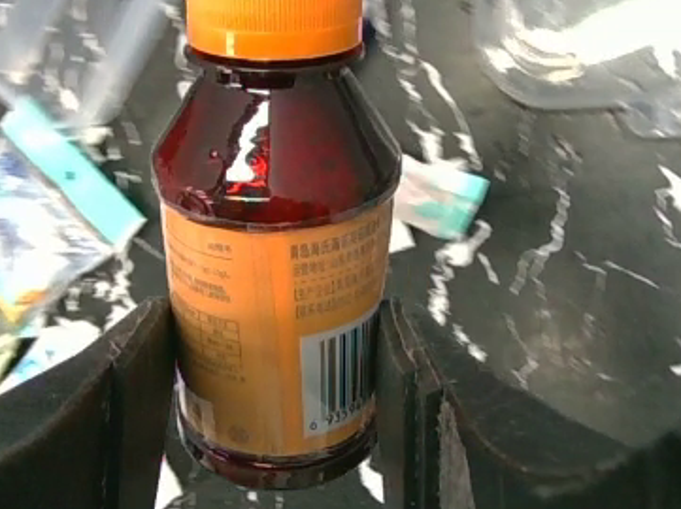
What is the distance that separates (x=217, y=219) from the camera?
116mm

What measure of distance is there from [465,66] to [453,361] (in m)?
0.185

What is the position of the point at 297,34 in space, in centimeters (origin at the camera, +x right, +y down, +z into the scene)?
(-0.6, -3.2, 10.8)

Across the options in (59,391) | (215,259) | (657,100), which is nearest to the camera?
(59,391)

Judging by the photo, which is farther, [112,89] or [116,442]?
[112,89]

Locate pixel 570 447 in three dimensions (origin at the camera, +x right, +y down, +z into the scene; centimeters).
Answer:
(2.2, 1.9, 7.3)

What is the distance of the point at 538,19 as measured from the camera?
0.256 meters

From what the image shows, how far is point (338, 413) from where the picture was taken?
138 mm

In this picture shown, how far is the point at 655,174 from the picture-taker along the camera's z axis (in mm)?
252

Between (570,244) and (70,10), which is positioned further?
(70,10)

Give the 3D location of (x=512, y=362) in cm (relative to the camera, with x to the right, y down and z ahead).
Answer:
(6.4, 4.0, 28.0)

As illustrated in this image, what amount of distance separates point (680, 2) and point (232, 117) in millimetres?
189

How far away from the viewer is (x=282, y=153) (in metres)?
0.114

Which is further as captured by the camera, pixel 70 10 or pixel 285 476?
pixel 70 10

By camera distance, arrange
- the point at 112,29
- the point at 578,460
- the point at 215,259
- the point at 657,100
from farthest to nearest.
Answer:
the point at 112,29, the point at 657,100, the point at 215,259, the point at 578,460

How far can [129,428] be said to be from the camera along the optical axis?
0.107 meters

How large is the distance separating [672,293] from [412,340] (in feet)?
0.558

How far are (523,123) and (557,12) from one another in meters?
0.039

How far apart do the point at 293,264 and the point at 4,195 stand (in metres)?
0.269

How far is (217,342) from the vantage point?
0.128 metres

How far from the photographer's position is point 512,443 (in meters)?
0.075

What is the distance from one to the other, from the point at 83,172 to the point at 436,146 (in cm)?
15.7

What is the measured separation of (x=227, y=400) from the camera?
0.439ft
